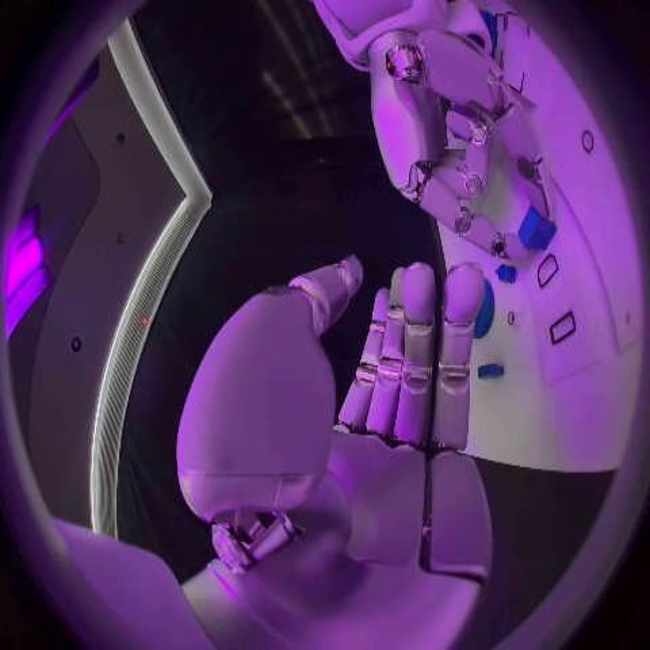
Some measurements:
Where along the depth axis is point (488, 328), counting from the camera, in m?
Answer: 0.159 meters
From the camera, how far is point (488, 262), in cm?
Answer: 15.9 centimeters
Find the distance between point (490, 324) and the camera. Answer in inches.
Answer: 6.2 inches
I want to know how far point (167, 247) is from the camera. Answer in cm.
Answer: 77.9 centimeters
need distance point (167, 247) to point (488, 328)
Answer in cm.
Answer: 131.9 centimeters
